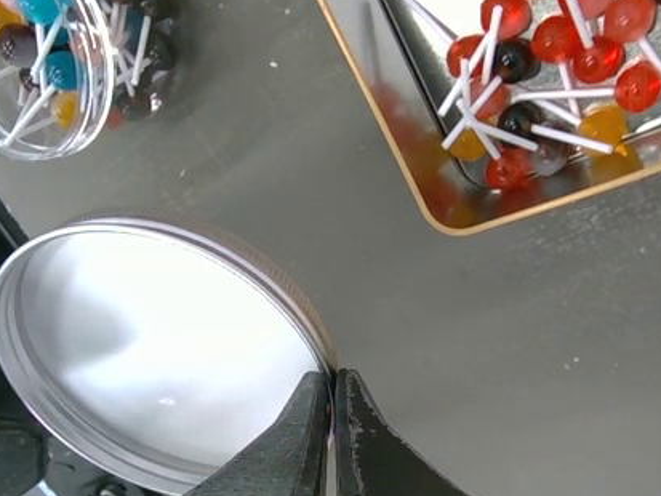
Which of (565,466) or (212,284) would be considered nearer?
(212,284)

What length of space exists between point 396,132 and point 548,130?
0.167 feet

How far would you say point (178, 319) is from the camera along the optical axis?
0.496 feet

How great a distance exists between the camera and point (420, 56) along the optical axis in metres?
0.228

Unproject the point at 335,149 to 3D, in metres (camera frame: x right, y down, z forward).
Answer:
(0.002, -0.039, 0.258)

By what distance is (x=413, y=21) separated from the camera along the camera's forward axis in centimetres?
22.4

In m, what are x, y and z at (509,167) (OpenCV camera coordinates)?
(0.061, -0.027, 0.216)

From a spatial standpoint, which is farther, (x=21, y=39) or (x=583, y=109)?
(x=21, y=39)

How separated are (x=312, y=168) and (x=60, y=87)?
10.1 cm

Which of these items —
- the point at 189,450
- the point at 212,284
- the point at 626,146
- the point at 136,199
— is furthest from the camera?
the point at 136,199

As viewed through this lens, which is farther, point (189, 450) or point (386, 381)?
point (386, 381)

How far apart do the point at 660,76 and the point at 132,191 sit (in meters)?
0.233

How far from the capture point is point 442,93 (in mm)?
229

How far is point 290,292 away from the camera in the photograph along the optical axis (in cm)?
13.4

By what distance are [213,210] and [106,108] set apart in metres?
0.078

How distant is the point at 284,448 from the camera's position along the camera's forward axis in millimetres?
95

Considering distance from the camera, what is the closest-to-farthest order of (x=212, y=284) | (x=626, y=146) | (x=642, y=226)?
(x=212, y=284)
(x=626, y=146)
(x=642, y=226)

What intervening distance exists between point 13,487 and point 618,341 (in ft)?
0.691

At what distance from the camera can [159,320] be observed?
0.501 ft

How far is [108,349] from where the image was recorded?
160mm

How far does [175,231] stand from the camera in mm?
130

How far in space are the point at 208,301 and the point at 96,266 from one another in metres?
0.027

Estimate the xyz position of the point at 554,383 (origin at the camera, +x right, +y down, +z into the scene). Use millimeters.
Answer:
(94, 57, 257)
